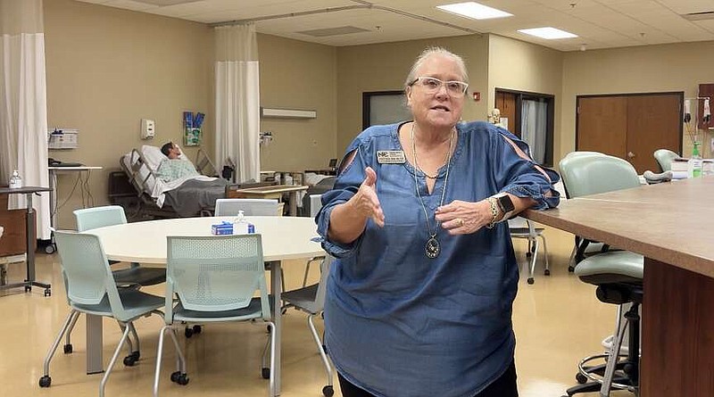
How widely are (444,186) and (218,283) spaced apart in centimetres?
176

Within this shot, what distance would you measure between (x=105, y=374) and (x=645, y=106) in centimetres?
1079

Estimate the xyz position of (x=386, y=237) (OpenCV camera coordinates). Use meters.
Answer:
(0.08, 0.10, 1.84)

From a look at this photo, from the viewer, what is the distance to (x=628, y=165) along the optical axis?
361cm

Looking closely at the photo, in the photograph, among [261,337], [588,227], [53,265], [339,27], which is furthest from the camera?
[339,27]

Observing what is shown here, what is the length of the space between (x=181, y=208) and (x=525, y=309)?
14.0 ft

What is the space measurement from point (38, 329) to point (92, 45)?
466 cm

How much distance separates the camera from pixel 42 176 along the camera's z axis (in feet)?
24.1

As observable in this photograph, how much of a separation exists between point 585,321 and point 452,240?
11.5 ft

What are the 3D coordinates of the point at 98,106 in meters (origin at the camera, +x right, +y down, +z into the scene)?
(-3.05, -1.09, 8.66)

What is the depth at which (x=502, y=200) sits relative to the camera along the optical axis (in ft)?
5.75

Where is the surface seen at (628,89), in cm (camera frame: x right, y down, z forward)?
(454, -182, 1225)

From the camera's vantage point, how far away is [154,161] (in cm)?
859

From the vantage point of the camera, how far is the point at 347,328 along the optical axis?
1.95 m

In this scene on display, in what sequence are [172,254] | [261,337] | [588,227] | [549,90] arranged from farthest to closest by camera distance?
[549,90], [261,337], [172,254], [588,227]

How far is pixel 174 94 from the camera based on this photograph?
376 inches

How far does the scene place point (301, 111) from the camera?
11.6 m

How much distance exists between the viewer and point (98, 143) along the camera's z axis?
342 inches

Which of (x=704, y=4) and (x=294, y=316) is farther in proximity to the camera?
(x=704, y=4)

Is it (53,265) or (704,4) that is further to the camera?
(704,4)

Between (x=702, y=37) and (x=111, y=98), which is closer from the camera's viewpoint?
(x=111, y=98)

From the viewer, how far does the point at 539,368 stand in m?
3.96

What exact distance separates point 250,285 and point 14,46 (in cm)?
519
